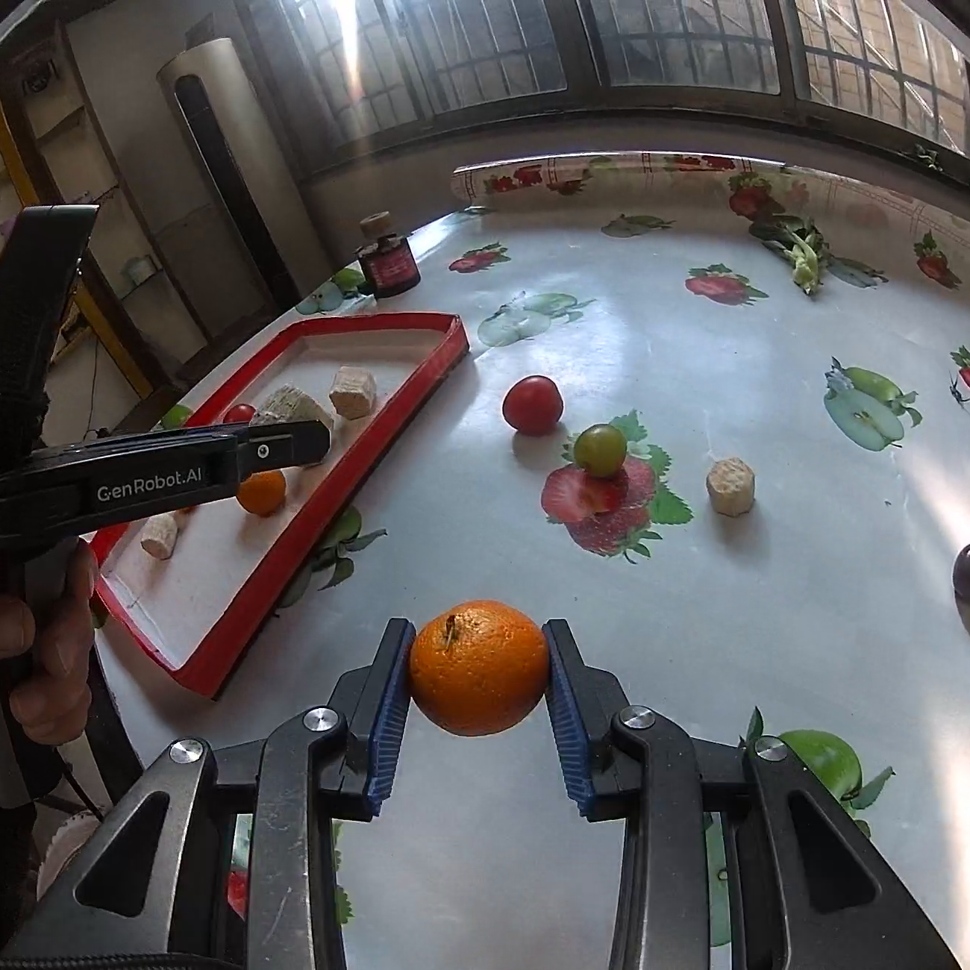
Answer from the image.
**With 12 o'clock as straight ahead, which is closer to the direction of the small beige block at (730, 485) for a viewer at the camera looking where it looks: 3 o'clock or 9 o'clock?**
3 o'clock.

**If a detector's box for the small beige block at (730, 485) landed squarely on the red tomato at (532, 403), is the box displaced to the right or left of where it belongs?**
Left.

